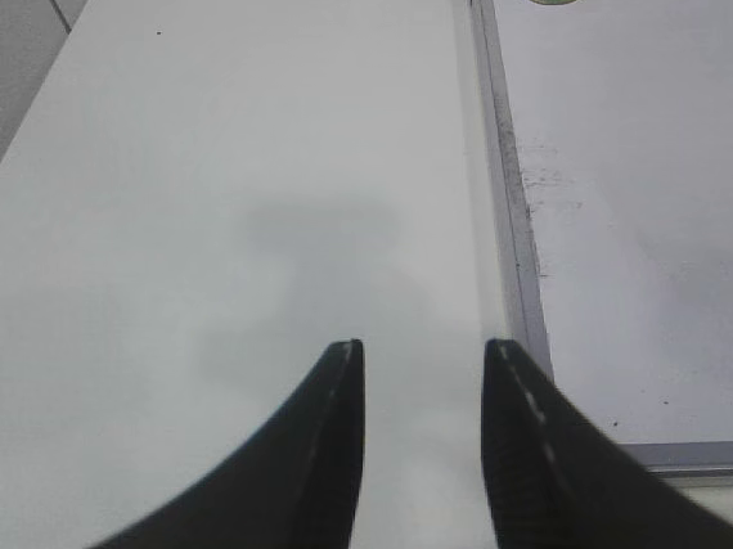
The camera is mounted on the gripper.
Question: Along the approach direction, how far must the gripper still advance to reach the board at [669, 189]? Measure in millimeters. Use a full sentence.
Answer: Counting only the direction the gripper points, the board at [669, 189] is ahead of the jaw tips by 278 mm.

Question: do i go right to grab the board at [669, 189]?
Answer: Yes.

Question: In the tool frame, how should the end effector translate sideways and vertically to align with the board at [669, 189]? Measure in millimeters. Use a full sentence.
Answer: The sideways and vertical offset from the gripper's axis to the board at [669, 189] is 156 mm right and 49 mm down.

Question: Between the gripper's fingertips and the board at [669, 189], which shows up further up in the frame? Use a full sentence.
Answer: The board at [669, 189] is further up in the frame.

